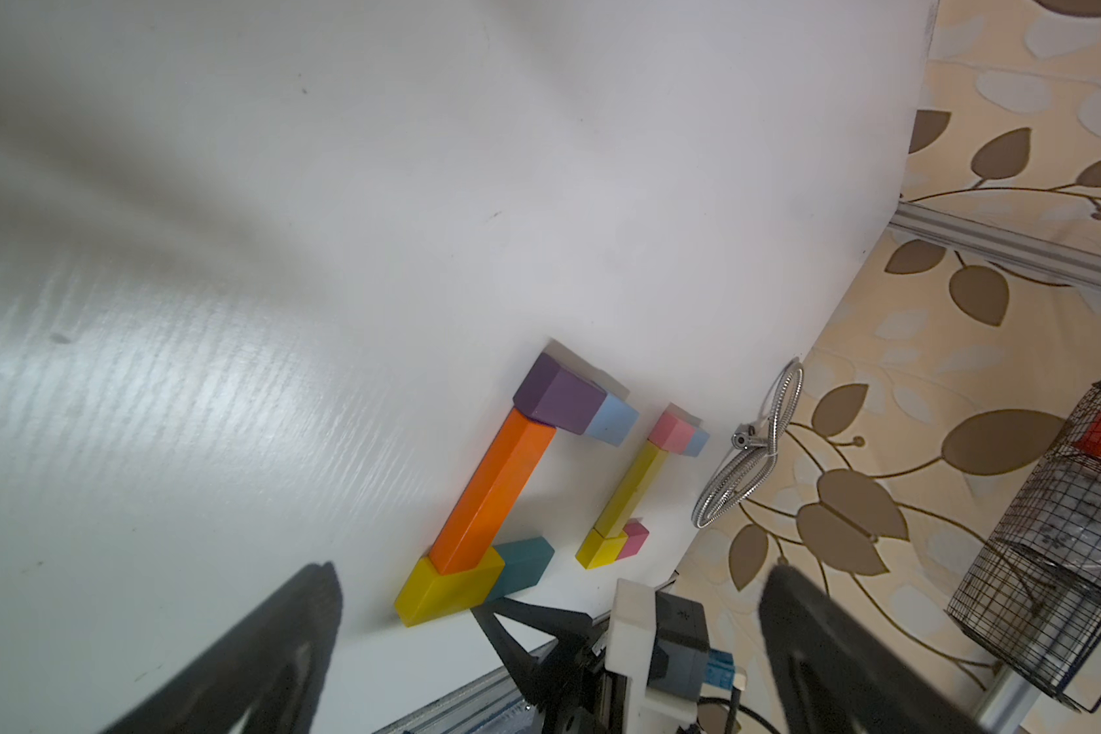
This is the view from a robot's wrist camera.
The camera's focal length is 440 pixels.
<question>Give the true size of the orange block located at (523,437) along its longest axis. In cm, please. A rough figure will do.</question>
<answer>about 9cm</answer>
